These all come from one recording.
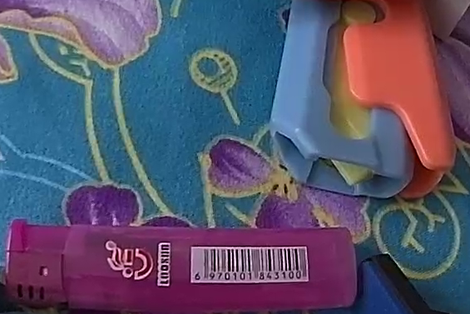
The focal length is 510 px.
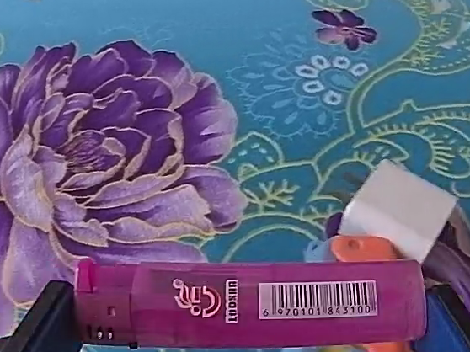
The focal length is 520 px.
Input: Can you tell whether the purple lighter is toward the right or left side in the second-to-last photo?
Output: left
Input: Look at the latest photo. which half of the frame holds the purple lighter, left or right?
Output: right
